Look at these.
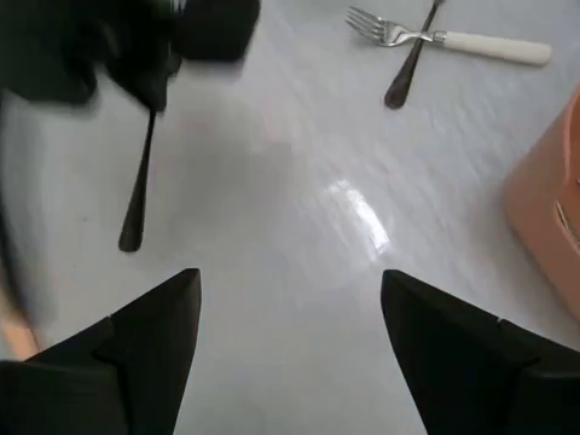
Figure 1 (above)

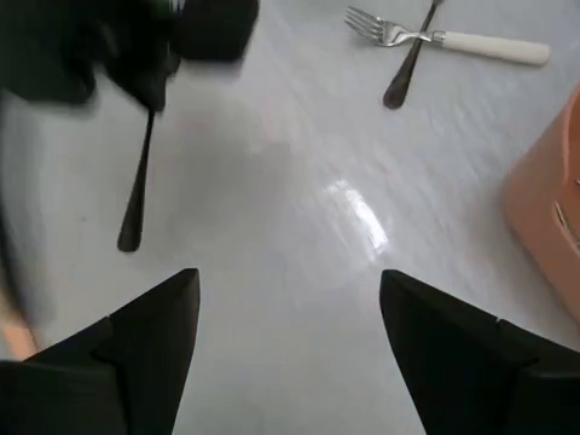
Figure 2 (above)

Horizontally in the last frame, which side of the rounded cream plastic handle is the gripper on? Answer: left
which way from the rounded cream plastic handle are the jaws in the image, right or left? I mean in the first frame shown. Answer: left
